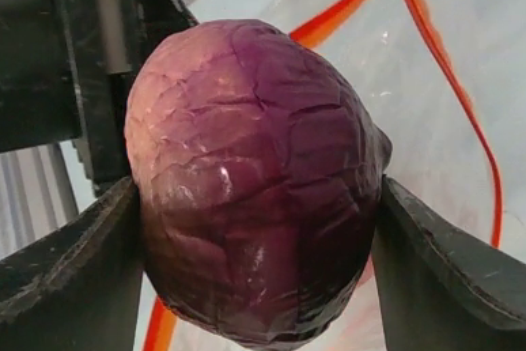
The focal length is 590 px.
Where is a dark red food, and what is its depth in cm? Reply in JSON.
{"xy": [256, 144], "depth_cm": 11.3}
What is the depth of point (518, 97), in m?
0.400
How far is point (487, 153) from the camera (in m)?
0.393
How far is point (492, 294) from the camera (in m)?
0.075
